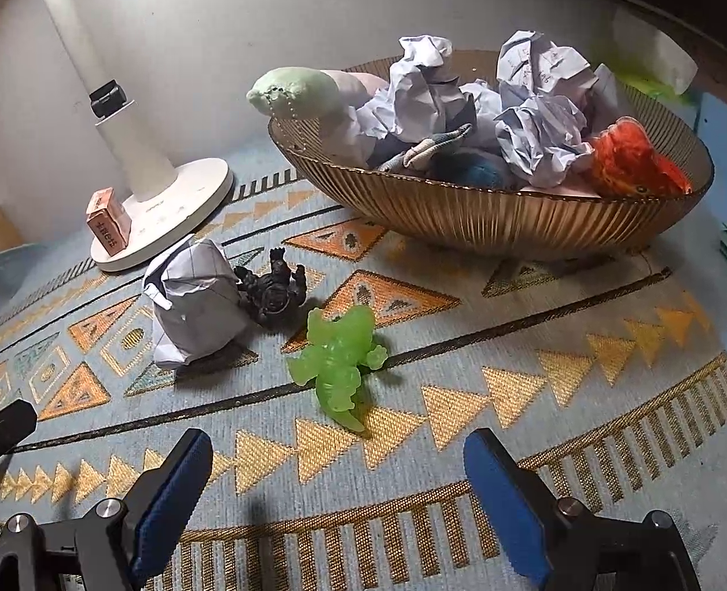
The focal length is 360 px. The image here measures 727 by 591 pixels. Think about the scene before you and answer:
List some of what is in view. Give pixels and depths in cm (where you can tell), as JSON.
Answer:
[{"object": "crumpled paper ball", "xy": [193, 308], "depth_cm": 14.5}, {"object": "pale green plush", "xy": [297, 91], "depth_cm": 16.0}, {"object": "green translucent dinosaur", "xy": [341, 357], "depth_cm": 13.8}, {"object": "orange toy", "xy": [633, 157]}, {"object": "gold ribbed bowl", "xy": [494, 215], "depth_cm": 10.7}]

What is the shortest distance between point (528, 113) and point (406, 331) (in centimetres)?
11.8

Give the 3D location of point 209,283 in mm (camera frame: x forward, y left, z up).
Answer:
(151, 69, 7)

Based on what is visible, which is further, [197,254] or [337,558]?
[197,254]

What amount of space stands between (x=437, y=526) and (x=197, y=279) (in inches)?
5.49

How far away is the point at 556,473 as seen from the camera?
0.10 meters

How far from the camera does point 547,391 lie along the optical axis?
0.13 meters

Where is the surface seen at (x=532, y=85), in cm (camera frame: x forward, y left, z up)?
(15.3, -9.3, 11.6)

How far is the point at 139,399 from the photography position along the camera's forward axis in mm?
159

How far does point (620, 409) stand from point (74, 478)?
10.72 inches

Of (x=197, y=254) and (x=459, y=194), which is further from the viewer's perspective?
(x=197, y=254)

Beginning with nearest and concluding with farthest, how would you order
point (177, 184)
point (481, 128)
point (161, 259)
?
point (161, 259) < point (481, 128) < point (177, 184)

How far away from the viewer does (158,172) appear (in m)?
0.29

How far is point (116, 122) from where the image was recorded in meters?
0.24

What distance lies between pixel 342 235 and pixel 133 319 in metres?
0.15

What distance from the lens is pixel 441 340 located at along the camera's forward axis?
15.3 cm

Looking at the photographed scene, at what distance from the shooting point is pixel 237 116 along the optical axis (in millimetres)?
342

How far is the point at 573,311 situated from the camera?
0.490 ft
